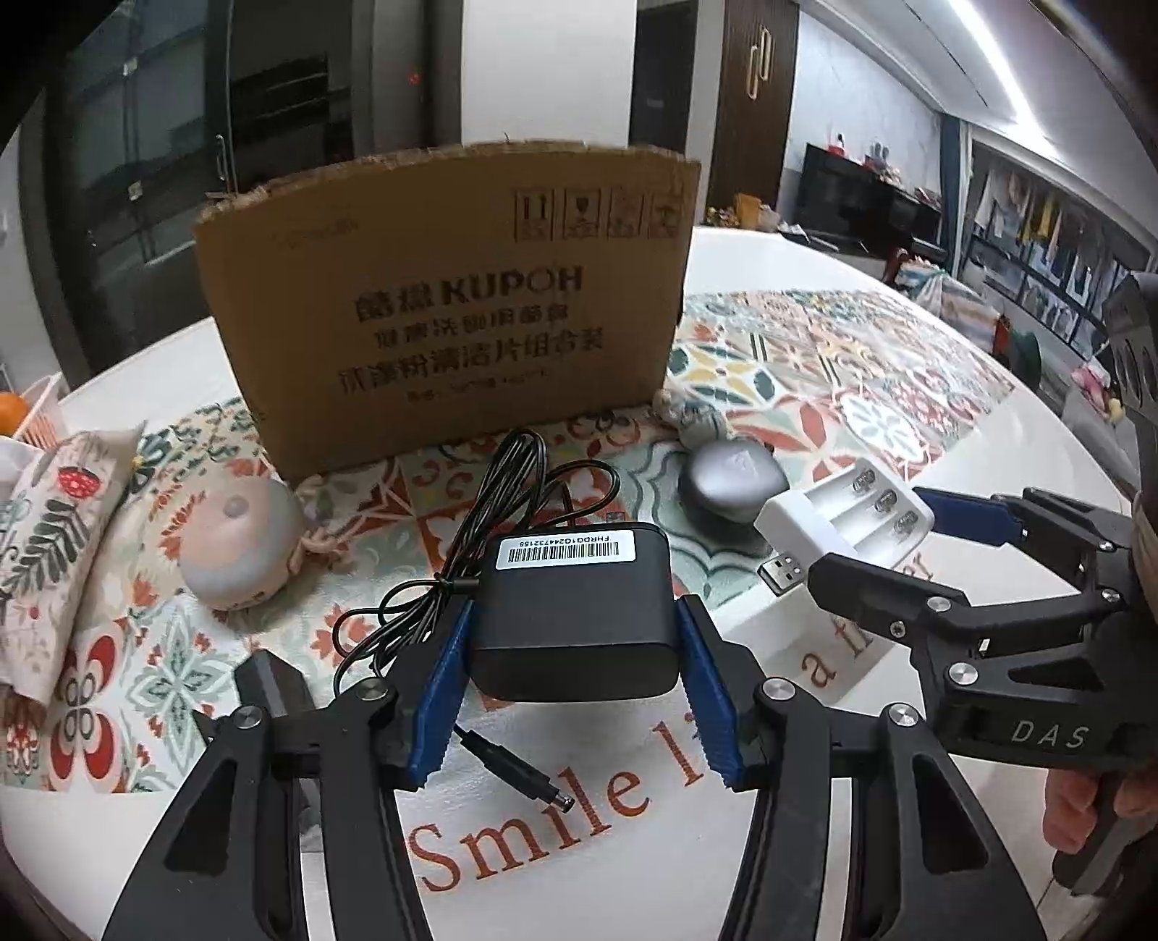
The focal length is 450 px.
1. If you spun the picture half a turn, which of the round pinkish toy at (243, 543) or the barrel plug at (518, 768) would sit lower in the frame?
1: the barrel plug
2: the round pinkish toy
2
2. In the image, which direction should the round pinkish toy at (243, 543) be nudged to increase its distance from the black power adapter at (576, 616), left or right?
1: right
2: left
2
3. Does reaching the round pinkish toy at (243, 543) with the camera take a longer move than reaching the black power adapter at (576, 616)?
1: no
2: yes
2
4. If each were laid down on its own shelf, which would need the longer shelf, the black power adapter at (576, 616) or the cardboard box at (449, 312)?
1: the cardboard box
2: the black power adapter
1
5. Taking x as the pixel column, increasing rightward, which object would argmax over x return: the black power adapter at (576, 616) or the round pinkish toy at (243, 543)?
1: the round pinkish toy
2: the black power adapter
2
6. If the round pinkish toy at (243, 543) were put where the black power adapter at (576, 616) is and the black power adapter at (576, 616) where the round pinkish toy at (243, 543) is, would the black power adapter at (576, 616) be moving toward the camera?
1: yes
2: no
2
